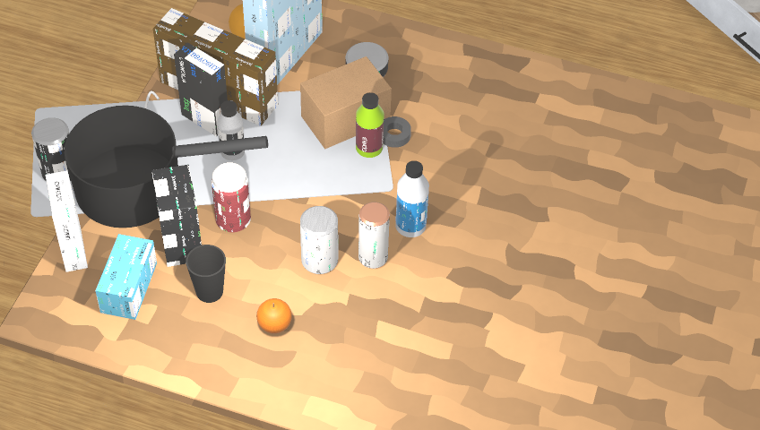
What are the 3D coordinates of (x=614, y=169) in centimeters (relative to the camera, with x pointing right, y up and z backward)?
(44.5, 8.6, -283.5)

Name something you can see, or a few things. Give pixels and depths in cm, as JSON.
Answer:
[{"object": "box", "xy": [341, 99], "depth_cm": 279.7}]

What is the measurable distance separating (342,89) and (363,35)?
26.1 cm

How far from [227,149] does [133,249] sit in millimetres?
248

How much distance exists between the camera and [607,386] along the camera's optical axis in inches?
100.08

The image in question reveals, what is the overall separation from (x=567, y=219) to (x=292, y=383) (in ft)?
2.010

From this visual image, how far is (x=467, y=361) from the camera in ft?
8.422

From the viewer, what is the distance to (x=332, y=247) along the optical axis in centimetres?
262.0

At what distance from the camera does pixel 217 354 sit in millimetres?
2565

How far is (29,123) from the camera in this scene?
12.530 ft

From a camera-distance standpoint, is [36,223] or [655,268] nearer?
[655,268]

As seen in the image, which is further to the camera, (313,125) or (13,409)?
(13,409)

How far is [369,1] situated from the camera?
4.115 m

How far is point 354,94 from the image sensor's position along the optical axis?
280.6cm

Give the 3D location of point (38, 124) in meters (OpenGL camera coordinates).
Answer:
(-0.619, 0.164, -2.711)

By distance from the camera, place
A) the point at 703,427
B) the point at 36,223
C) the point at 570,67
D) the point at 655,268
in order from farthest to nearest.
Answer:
the point at 36,223 > the point at 570,67 > the point at 655,268 > the point at 703,427

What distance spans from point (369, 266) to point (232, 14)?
25.27 inches

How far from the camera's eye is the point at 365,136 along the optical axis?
2791 mm
